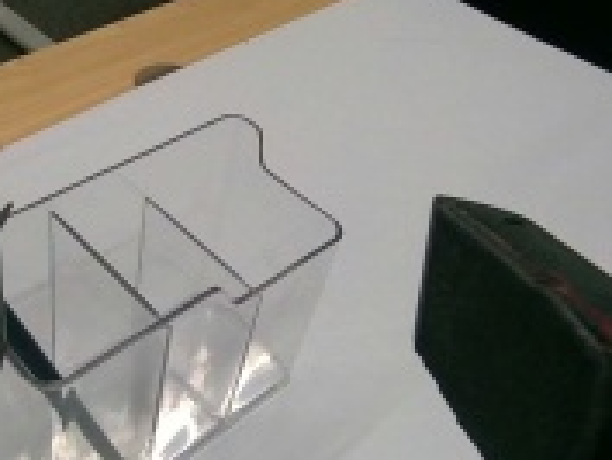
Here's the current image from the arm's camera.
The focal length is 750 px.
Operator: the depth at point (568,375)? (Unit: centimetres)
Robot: That's 7.9 cm.
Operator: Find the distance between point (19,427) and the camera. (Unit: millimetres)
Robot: Maybe 203 mm.
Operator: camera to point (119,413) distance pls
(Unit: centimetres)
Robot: I'd estimate 21.8 cm.
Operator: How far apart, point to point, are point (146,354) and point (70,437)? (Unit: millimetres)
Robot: I'd say 32 mm.
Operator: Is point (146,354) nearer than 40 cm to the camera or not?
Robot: Yep.
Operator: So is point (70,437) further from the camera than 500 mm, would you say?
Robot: Nope.
